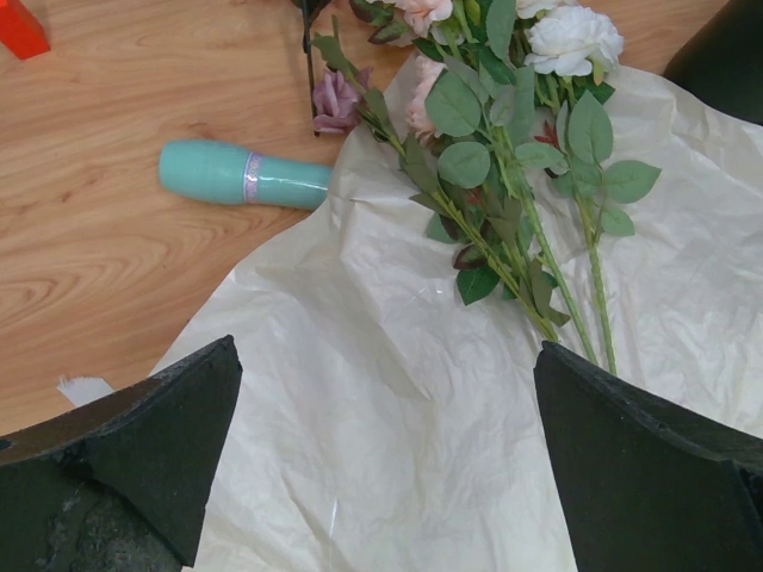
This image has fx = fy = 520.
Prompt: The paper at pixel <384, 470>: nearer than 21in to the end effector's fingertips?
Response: yes

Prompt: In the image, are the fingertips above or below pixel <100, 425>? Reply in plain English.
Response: In the image, the fingertips are above pixel <100, 425>.

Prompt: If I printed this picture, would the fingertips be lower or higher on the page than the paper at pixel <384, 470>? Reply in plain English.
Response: In the picture, the fingertips appear higher than the paper at pixel <384, 470>.

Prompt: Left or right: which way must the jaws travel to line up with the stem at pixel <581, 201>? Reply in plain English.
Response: For alignment with the stem at pixel <581, 201>, the direction of travel is right.

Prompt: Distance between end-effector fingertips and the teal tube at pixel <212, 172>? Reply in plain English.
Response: Measured from the fingertips, the teal tube at pixel <212, 172> is 26.0cm away.

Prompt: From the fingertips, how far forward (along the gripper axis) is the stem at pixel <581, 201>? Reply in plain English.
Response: The forward distance from the fingertips along the gripper's pointing direction to the stem at pixel <581, 201> is 20.4cm.

